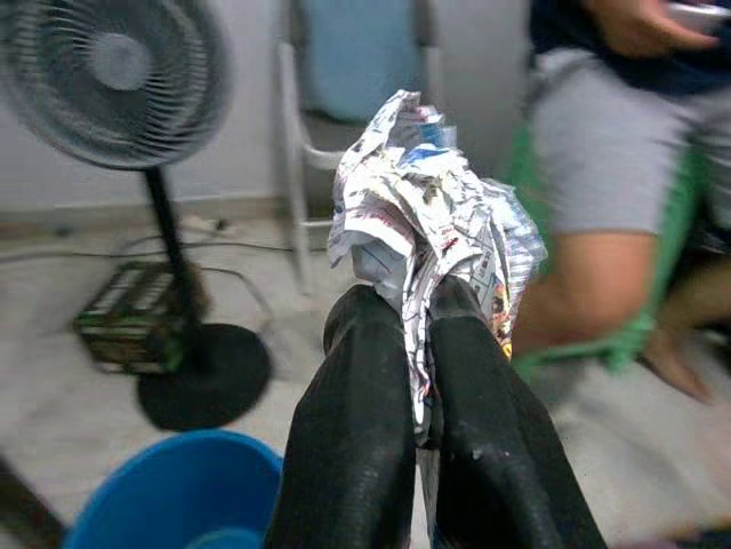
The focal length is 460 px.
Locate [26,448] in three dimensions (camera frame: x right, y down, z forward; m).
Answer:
(-0.626, 0.327, 0.861)

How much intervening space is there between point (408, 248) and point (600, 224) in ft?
2.054

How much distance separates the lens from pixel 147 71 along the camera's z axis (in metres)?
0.538

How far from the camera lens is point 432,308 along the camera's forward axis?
0.079 metres

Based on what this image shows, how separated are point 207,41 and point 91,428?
0.747 m

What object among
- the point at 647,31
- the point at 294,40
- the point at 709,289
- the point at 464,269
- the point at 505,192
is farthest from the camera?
the point at 294,40

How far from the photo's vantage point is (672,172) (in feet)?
2.118

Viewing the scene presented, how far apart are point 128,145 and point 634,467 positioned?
102.2 centimetres

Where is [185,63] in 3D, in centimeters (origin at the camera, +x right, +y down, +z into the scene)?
(-22.2, -25.8, 57.1)

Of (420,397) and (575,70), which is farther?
(575,70)

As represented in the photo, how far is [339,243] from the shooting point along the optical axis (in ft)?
0.286

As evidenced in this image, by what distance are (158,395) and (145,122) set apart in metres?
0.582

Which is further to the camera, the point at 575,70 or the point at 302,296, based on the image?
the point at 302,296

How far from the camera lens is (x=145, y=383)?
95.4 centimetres

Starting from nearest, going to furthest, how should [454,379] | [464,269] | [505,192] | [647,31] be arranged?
[454,379] < [464,269] < [505,192] < [647,31]

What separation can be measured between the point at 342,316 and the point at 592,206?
644mm

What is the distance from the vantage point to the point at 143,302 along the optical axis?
0.948 m

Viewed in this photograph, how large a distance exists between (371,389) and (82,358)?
3.772ft

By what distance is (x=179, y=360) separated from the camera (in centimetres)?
98.9

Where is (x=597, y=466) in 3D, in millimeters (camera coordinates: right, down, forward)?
(446, 370, 884)

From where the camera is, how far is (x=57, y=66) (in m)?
0.520

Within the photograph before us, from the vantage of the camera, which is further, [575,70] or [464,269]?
[575,70]

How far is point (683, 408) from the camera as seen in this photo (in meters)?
0.995
